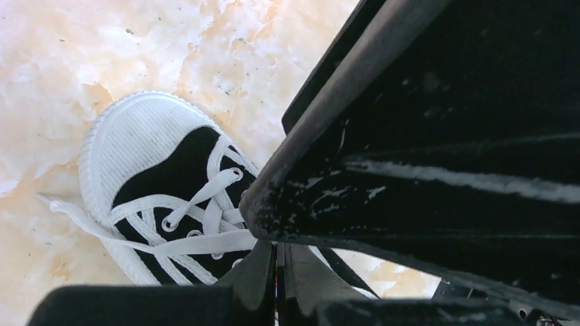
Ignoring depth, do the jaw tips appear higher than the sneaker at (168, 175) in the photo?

No.

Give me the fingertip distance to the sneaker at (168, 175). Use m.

Roughly 0.074 meters.

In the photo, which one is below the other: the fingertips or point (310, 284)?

Point (310, 284).

